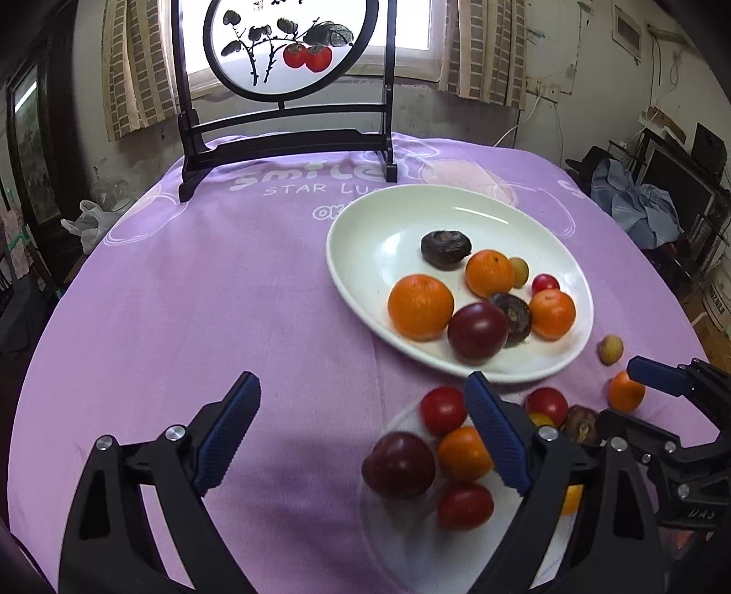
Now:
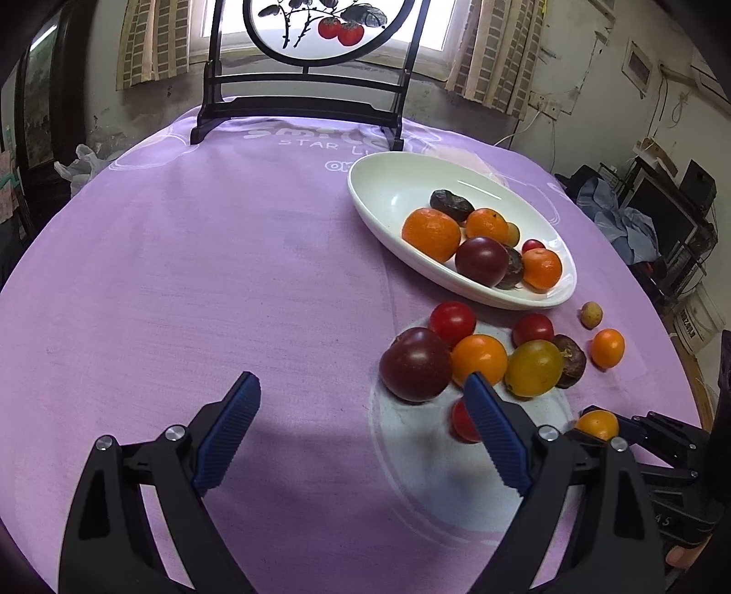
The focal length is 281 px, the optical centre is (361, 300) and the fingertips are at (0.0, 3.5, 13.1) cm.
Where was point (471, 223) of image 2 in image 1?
[470, 271]
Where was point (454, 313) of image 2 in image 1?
[445, 402]
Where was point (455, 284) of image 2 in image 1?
[447, 367]
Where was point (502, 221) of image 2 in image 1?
[505, 265]
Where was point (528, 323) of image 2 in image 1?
[534, 401]
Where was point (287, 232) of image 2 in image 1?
[271, 313]
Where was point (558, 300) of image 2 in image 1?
[570, 359]
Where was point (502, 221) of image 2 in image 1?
[505, 264]
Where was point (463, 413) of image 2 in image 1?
[451, 507]
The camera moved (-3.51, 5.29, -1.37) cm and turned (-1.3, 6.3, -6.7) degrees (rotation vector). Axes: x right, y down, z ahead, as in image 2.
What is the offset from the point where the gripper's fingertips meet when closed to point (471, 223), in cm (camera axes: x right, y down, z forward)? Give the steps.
Match in image 1: (470, 271)
Lens distortion: too large to triangulate
Estimated depth ≈ 24.2 cm
Right of the camera ≈ 10.3 cm
Down from the camera ≈ -7.3 cm
Offset = (right, down, depth) - fingertips = (10.3, -7.3, 24.2) - (0.0, 3.5, 13.1) = (10.3, -10.8, 11.1) cm
Between the fingers? no
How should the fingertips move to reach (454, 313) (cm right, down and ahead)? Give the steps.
Match in image 1: (445, 402)
Lens distortion: too large to triangulate
Estimated depth ≈ 16.9 cm
Right of the camera ≈ 5.8 cm
Down from the camera ≈ 0.8 cm
Offset = (right, down, depth) - fingertips = (5.8, 0.8, 16.9) - (0.0, 3.5, 13.1) = (5.8, -2.7, 3.8) cm
Between the fingers? no
